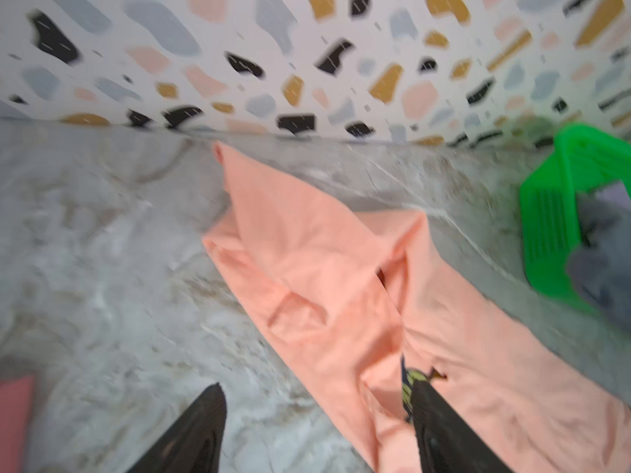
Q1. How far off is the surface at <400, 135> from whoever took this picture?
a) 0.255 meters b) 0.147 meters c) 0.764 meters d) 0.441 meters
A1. d) 0.441 meters

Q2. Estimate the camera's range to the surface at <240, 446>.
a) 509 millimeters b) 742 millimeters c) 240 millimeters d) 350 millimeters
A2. c) 240 millimeters

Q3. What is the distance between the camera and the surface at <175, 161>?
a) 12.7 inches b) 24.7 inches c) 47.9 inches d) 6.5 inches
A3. a) 12.7 inches

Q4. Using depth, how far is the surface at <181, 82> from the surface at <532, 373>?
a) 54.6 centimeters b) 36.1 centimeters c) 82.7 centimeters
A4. a) 54.6 centimeters

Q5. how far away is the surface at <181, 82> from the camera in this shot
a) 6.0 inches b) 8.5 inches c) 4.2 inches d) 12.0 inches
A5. d) 12.0 inches

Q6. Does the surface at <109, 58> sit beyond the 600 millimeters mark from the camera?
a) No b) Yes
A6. a) No

